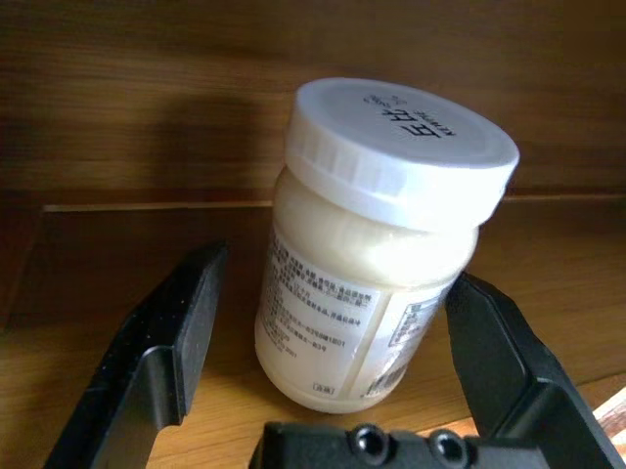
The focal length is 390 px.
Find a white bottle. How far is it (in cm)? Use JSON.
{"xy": [389, 183], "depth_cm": 7.2}
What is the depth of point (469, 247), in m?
0.09
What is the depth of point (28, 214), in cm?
15.9
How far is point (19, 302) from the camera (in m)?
0.13
